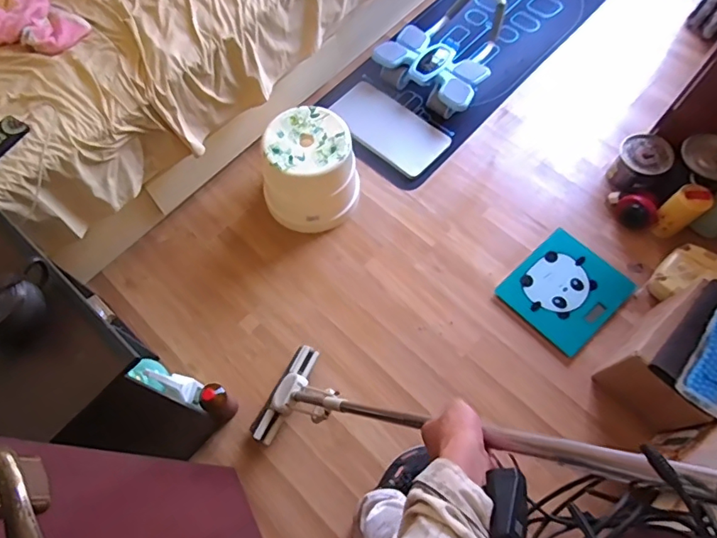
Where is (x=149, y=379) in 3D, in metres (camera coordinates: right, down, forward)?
(-0.453, 0.239, 1.043)

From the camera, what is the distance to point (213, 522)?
84.3 centimetres

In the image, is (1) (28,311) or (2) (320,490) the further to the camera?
(2) (320,490)

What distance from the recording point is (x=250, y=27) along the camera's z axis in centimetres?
125.5

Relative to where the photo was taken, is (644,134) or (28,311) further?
(644,134)

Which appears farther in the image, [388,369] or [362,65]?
[362,65]

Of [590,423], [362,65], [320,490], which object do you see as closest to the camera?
[320,490]

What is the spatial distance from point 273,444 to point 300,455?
67 millimetres

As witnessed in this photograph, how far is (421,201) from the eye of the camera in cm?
148.6

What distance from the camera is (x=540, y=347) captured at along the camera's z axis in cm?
131.2

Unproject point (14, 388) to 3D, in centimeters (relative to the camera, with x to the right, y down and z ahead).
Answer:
(-45.3, 15.7, 61.9)

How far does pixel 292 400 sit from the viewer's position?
1.110 metres

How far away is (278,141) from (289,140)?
3.0cm

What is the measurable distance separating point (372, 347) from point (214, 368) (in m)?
0.412

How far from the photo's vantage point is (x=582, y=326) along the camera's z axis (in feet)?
4.367

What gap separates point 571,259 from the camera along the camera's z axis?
1.385 m

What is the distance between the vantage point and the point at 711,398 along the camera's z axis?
1.059m

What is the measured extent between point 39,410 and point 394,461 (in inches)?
32.33

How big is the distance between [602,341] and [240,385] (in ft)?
3.042

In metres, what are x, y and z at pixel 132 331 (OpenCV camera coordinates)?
(-0.595, 0.165, 1.263)

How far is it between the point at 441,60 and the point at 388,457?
3.943ft

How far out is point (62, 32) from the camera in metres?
1.182

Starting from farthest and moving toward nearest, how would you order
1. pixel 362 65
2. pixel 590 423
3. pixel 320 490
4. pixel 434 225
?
pixel 362 65 > pixel 434 225 > pixel 590 423 > pixel 320 490
